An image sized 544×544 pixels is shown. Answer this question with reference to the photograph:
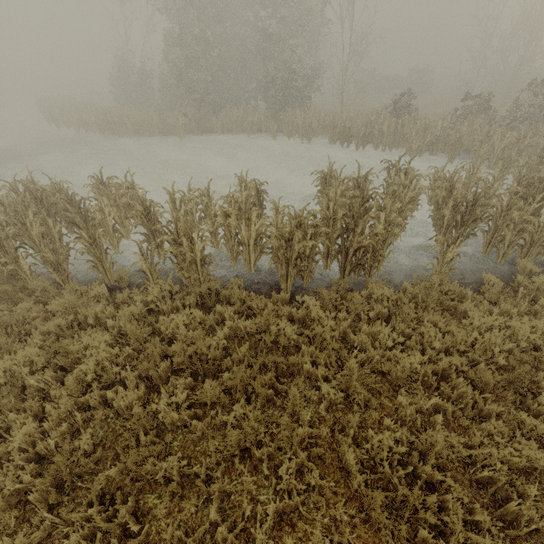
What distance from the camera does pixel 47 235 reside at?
7.21 meters

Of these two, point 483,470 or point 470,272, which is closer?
point 483,470

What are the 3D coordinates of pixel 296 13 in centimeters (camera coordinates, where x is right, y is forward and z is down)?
(178, 2000, -1903)

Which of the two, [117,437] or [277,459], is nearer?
[277,459]

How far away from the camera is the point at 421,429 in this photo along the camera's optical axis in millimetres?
3646

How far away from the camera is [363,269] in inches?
258

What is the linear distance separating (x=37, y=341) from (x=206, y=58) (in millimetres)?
24198

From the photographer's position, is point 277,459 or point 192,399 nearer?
point 277,459

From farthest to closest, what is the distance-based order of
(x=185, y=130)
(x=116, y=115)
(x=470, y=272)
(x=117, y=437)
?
(x=116, y=115) → (x=185, y=130) → (x=470, y=272) → (x=117, y=437)

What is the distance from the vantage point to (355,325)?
5562mm

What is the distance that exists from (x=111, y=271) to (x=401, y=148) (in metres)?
17.5

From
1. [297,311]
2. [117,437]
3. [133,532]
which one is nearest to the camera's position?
[133,532]

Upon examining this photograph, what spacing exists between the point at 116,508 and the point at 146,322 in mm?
2950

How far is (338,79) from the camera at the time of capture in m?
22.0

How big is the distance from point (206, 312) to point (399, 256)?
546cm

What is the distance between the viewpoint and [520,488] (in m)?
3.26

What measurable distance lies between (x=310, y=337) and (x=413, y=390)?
184 centimetres

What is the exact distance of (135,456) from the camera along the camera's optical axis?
329 cm

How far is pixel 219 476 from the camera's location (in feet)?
11.3

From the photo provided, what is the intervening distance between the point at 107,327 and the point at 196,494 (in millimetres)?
3773

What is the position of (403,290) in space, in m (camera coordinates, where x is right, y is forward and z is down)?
(3.00, 6.22, 0.42)

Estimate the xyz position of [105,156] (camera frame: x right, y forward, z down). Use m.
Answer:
(-10.69, 17.50, -7.41)

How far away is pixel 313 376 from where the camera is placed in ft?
14.9
